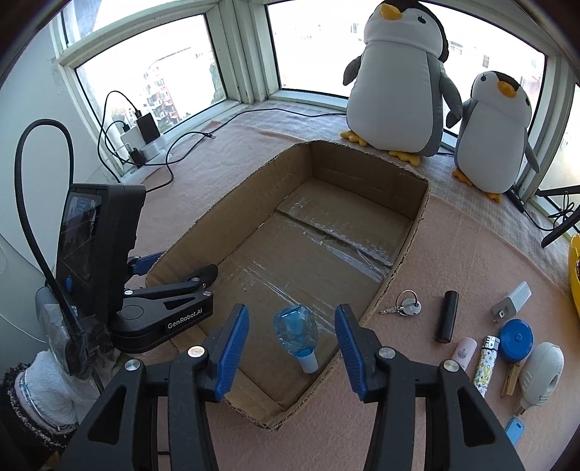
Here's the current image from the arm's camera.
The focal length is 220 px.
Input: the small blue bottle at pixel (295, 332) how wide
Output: 0.027 m
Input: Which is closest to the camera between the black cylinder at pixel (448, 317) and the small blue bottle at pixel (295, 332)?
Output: the small blue bottle
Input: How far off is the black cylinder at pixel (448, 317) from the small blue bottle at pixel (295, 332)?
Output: 0.147 m
